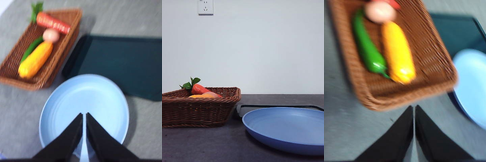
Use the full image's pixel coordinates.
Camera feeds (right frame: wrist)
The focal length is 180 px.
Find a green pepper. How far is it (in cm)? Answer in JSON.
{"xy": [367, 47], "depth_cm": 31.1}
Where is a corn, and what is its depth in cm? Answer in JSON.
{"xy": [398, 51], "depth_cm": 31.8}
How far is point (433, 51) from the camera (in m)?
0.371
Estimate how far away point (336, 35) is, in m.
0.344
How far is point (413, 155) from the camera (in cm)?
30.3
